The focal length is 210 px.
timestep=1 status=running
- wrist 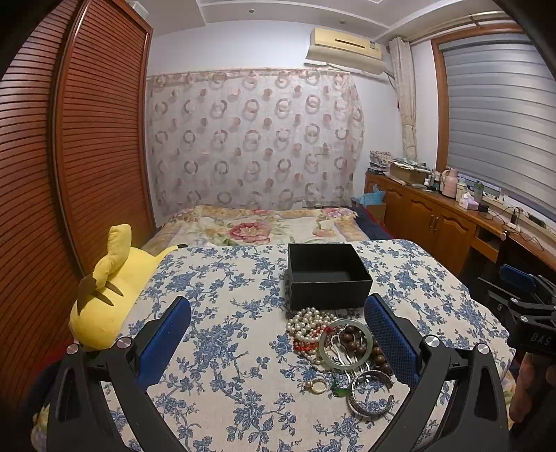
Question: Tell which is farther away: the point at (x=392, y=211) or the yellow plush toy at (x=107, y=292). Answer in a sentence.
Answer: That would be the point at (x=392, y=211).

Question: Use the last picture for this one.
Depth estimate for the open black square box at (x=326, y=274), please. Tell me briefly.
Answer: About 0.42 m from the camera.

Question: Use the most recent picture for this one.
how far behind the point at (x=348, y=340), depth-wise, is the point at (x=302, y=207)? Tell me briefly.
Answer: Estimated 2.11 m.

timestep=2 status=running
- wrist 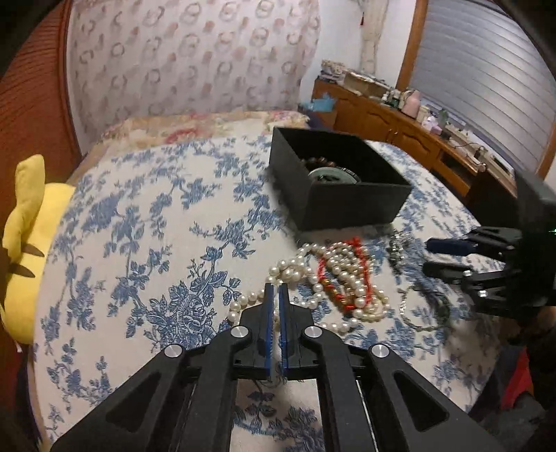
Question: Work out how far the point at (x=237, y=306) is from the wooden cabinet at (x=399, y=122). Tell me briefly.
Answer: Roughly 1.63 m in a straight line.

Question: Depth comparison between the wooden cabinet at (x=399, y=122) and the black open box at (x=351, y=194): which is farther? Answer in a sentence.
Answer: The wooden cabinet sits farther back.

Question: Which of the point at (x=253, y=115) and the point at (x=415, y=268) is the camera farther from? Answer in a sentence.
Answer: I'd go with the point at (x=253, y=115).

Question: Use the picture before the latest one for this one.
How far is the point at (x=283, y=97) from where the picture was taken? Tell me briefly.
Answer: Around 1.84 m.

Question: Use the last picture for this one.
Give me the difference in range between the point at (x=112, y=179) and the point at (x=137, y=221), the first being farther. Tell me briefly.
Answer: Something like 0.04 m.

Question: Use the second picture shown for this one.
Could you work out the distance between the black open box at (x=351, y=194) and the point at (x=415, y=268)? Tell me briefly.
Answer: Just about 0.11 m.

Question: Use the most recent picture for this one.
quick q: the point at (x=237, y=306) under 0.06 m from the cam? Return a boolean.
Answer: False

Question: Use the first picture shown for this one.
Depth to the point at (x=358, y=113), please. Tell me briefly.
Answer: Roughly 1.95 m from the viewpoint.

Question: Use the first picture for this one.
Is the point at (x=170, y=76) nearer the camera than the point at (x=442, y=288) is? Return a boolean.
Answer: False

